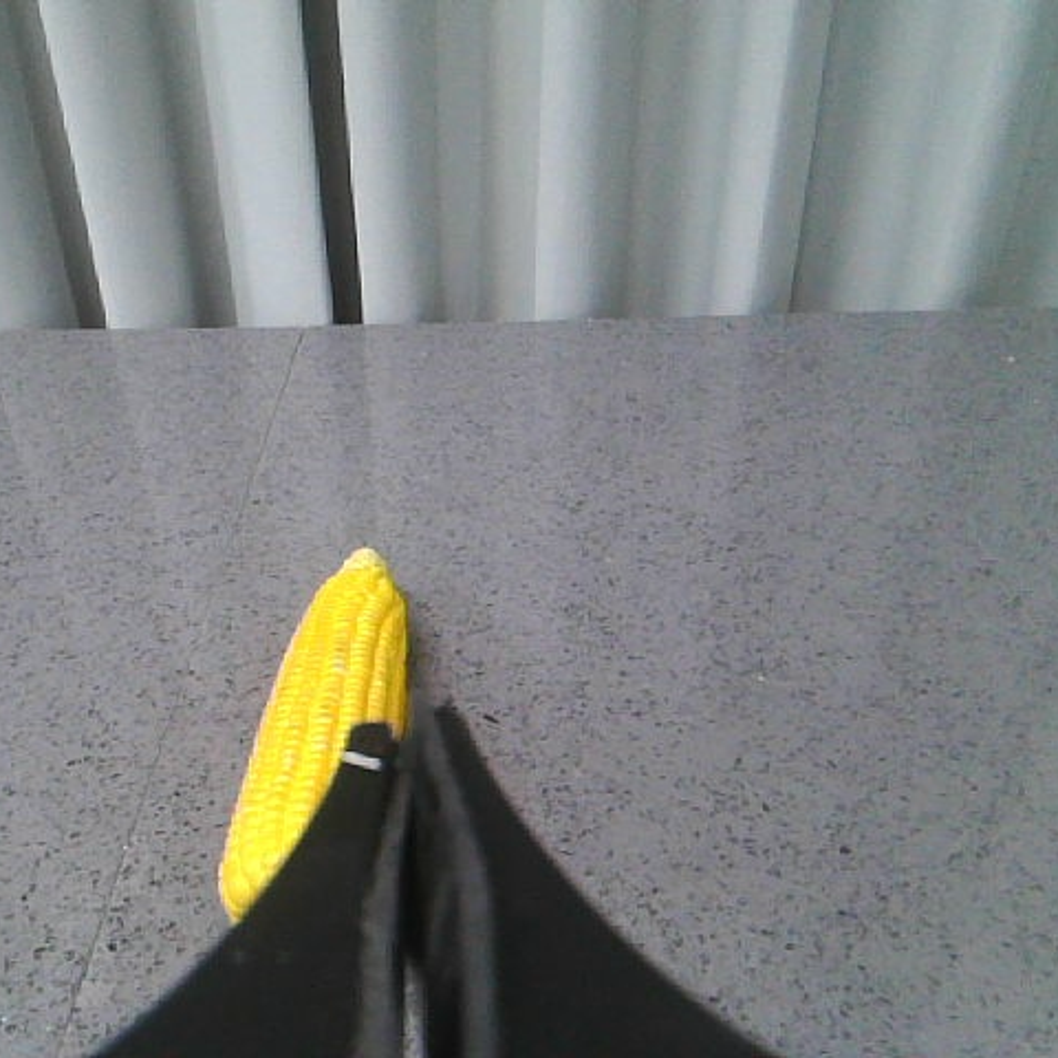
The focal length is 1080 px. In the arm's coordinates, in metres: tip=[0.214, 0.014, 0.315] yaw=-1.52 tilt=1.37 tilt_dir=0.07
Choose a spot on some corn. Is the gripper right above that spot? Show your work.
Corn: at (342, 677)
Going straight down, the gripper lands: below the image
Offset right in the image ~ -0.036 m
Offset up in the image ~ 0.197 m
Image right, in the arm's axes = (cos(yaw), sin(yaw)) = (cos(-1.52), sin(-1.52)) = (0.051, -0.999)
Image up, in the arm's axes = (-sin(yaw), cos(yaw)) = (0.999, 0.051)
Move = offset right * image right + offset up * image up = -0.036 * (0.051, -0.999) + 0.197 * (0.999, 0.051) = (0.195, 0.046) m
Goal = tip + move = (0.214, 0.014) + (0.195, 0.046) = (0.409, 0.060) m
Distance to move = sqrt(0.195**2 + 0.046**2) = 0.200 m
Lined up (within 0.02 m)? 0.200 >= 0.02, so no
